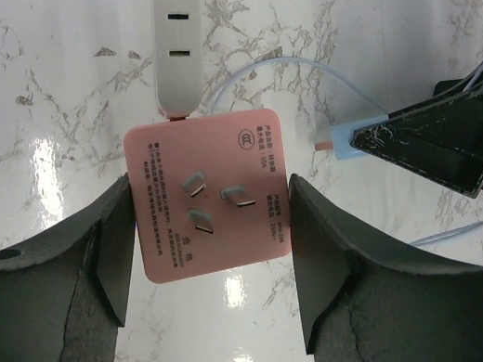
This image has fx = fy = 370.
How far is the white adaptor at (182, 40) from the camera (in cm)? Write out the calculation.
Real size ≈ 1.5 cm
Opposite edges: (155, 42), (200, 40)
Size in pixels = √((200 − 155)² + (42 − 40)²) = 45 px
Distance = focal length × real size / size in pixels = 370 × 1.5 / 45 = 12.3 cm
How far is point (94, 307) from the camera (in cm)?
9.1
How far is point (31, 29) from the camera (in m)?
0.241
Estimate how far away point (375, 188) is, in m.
0.331
